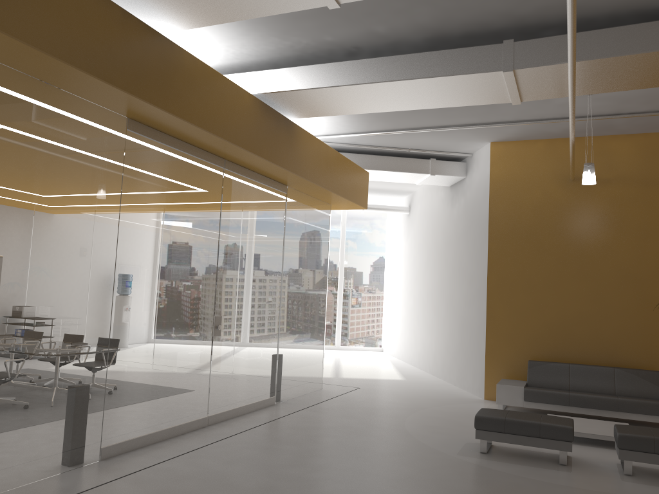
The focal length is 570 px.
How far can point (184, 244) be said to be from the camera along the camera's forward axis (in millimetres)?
6451

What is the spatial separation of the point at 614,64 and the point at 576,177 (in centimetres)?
422

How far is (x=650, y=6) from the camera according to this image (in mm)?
5376

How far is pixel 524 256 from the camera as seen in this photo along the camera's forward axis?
974cm

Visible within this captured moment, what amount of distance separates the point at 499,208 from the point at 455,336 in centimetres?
284

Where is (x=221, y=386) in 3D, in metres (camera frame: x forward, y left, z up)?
(7.17, 1.35, -1.76)

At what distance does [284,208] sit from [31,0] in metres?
5.00

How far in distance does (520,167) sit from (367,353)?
8.66 metres

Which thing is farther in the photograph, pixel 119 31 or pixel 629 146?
pixel 629 146

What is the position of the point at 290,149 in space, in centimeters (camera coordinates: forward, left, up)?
(774, 53, 132)

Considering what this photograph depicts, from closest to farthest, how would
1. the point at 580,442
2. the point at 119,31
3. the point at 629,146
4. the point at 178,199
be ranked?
the point at 119,31 → the point at 178,199 → the point at 580,442 → the point at 629,146

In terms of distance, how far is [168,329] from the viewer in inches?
245

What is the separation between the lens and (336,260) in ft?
58.4

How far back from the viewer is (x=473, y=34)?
6113 millimetres

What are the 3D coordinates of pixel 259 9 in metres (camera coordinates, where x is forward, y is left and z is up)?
(5.00, 0.62, 2.09)

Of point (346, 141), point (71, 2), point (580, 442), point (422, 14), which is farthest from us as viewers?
point (346, 141)

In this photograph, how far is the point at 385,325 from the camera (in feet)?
57.6

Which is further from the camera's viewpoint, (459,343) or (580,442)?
(459,343)

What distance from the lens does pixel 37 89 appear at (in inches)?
183

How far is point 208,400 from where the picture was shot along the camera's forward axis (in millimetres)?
6930

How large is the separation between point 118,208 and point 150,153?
0.75 meters

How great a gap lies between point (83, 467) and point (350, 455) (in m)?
2.56

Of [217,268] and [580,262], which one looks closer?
[217,268]
